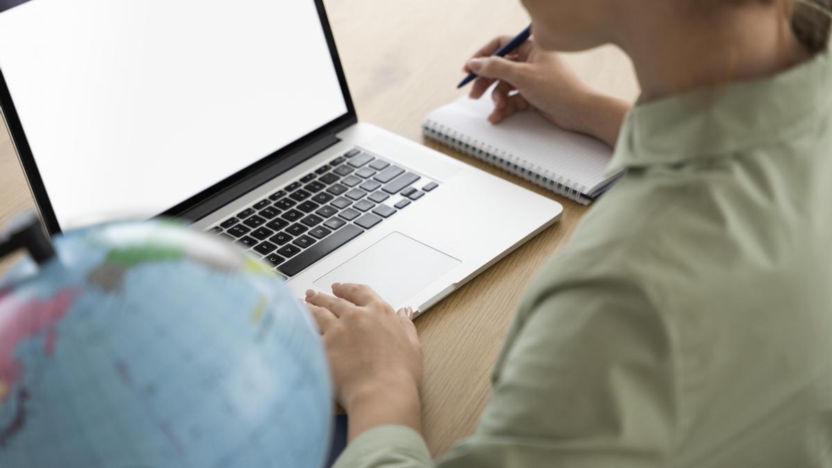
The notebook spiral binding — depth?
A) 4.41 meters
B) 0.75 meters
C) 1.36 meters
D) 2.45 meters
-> C
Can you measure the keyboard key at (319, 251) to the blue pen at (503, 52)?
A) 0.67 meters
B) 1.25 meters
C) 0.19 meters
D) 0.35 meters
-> D
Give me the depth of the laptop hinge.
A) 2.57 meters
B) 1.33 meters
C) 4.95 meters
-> B
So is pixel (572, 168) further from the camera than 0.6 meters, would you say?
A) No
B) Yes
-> B
